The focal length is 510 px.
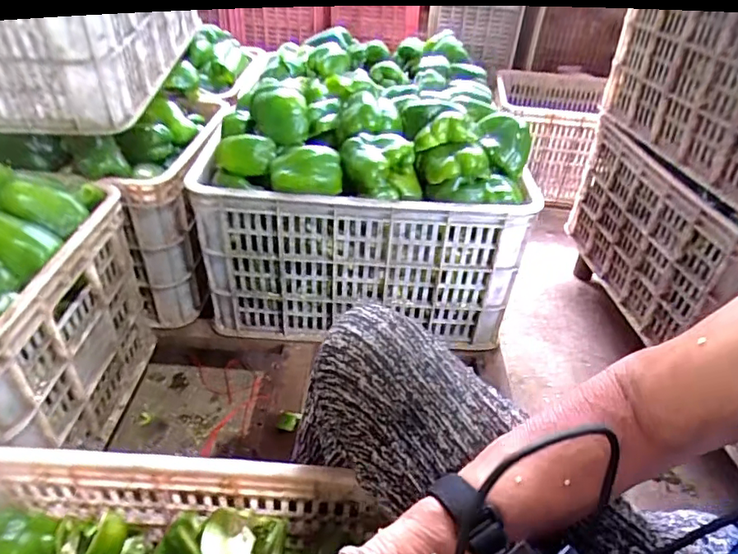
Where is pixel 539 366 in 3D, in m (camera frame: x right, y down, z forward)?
(0.344, 0.180, 1.031)

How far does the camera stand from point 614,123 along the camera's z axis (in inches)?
40.98

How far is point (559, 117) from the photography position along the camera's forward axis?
1458 mm

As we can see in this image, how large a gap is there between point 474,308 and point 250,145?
42.8cm

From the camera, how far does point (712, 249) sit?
78.4 cm

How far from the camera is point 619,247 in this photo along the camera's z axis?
1.01m

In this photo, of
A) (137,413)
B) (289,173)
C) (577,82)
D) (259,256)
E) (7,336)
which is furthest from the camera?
(577,82)

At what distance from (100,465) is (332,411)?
255 mm

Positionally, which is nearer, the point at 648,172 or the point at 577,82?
the point at 648,172

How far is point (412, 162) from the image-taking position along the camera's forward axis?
0.72 meters

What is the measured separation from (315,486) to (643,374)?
0.33 m

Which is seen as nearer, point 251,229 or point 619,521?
point 619,521

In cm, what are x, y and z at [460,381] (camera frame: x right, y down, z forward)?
(7.0, 8.0, 38.9)

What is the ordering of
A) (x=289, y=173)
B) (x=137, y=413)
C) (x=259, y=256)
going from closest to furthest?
1. (x=289, y=173)
2. (x=259, y=256)
3. (x=137, y=413)

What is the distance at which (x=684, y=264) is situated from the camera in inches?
32.94

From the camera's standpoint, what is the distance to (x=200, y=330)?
86.9 centimetres

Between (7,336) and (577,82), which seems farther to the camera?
(577,82)

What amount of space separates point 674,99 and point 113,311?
941mm

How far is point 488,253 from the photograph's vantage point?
768mm

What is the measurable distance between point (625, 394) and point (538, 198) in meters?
0.45

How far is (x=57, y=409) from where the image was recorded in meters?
0.60

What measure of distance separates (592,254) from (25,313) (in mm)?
1034

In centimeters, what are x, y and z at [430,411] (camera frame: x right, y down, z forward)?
(4.5, 9.9, 37.6)
